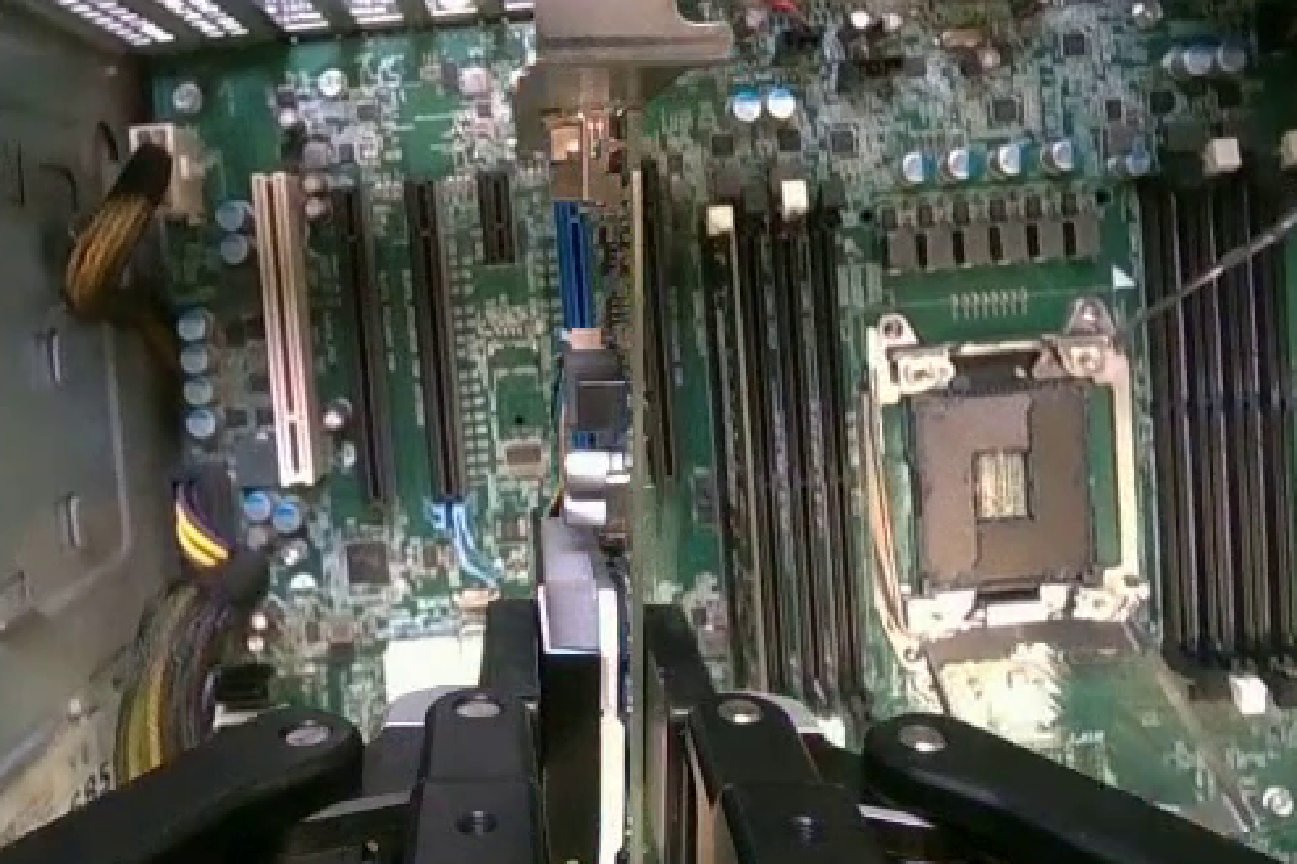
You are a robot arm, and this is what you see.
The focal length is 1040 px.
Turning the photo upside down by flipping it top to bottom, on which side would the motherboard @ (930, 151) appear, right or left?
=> right
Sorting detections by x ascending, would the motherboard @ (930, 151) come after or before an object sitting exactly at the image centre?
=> after
